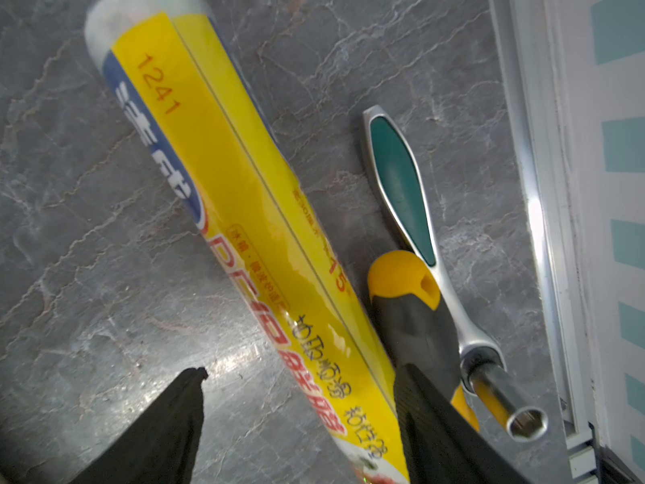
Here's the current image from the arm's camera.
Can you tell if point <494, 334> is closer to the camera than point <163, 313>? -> no
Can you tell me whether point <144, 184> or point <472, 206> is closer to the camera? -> point <144, 184>
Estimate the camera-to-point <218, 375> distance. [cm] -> ~13.7 cm
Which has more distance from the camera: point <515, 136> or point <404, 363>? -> point <515, 136>
